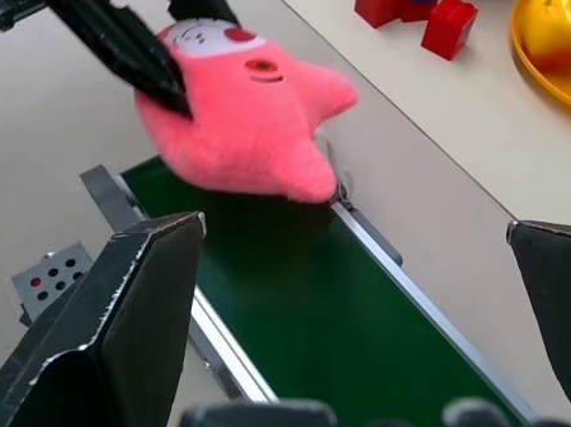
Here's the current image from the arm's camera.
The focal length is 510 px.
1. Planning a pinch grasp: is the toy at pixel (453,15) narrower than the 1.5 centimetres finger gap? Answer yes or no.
no
